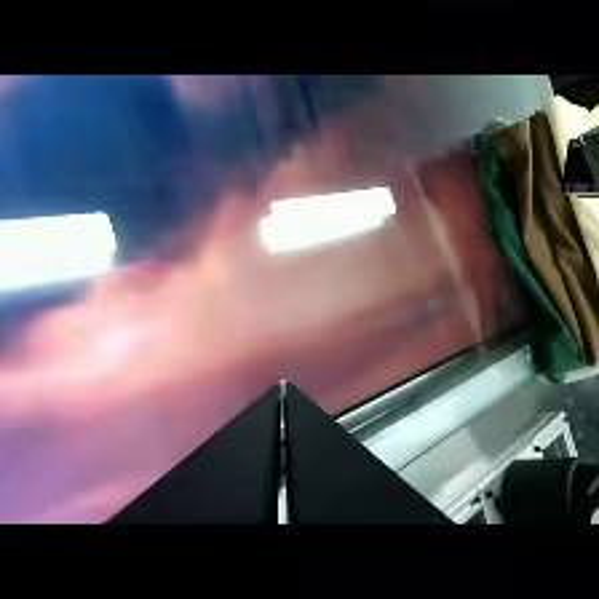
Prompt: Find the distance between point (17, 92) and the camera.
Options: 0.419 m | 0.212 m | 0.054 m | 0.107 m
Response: 0.419 m

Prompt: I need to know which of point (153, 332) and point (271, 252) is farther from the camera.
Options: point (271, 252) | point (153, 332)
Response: point (271, 252)

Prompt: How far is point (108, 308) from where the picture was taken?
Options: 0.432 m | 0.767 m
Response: 0.432 m

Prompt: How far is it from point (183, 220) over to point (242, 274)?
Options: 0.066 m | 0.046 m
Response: 0.066 m

